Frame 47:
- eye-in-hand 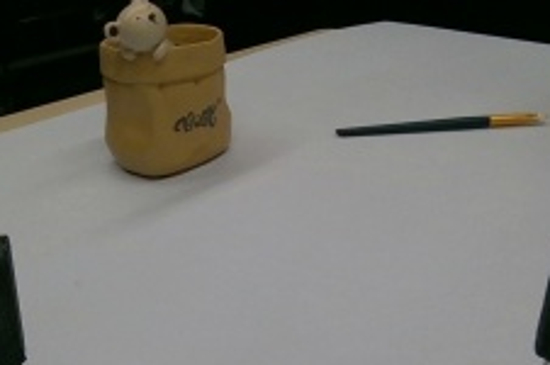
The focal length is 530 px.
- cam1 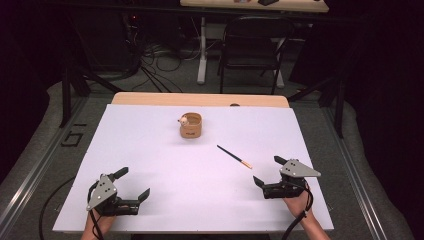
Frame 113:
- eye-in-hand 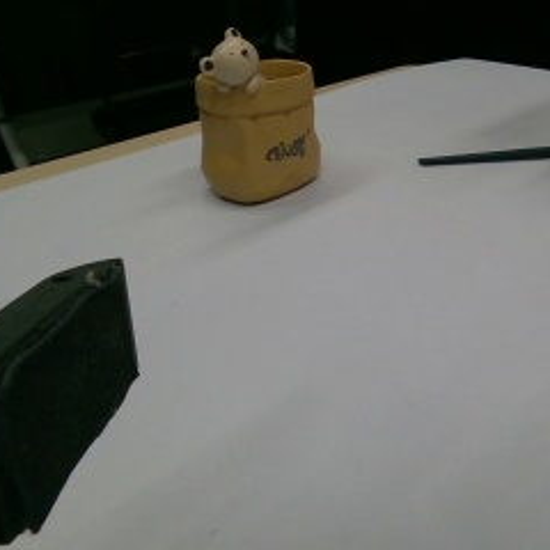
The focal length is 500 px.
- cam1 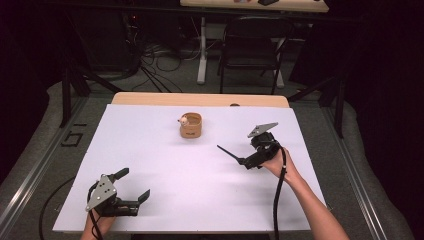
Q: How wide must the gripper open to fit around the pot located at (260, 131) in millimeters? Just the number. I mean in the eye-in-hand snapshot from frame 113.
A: 73
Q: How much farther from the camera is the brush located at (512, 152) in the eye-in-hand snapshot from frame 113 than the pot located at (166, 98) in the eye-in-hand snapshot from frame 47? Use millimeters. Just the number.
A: 73
